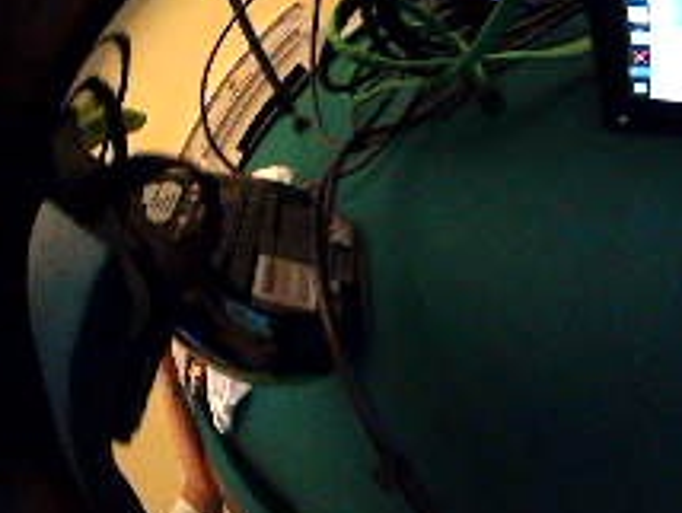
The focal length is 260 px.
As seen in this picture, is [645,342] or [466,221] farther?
[466,221]

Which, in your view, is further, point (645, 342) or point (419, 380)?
point (419, 380)

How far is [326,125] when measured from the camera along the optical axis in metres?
0.379

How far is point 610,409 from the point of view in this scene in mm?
43

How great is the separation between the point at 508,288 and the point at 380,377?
8.9 centimetres

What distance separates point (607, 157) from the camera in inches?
2.60

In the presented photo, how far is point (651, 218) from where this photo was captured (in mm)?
46

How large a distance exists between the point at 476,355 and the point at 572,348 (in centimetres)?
4.3

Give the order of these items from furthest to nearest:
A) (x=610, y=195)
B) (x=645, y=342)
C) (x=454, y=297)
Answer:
(x=454, y=297), (x=610, y=195), (x=645, y=342)

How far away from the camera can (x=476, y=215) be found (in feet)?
0.398

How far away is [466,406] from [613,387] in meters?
0.063

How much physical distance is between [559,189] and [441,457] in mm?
141

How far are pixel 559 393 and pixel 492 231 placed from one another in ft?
0.268

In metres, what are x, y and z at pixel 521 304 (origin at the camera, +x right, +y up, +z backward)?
(0.072, -0.021, -0.088)

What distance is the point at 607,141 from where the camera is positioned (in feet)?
0.217

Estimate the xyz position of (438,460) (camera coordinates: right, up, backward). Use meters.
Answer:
(0.036, -0.099, -0.095)

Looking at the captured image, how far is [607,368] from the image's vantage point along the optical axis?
0.163 feet

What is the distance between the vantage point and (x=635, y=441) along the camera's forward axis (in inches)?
1.17

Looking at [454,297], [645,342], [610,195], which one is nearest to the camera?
[645,342]

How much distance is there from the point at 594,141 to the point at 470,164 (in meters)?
0.074

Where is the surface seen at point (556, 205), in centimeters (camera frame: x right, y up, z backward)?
(9.2, 2.4, -8.5)

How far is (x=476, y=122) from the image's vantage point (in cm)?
14.2

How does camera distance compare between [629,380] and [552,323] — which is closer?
[629,380]
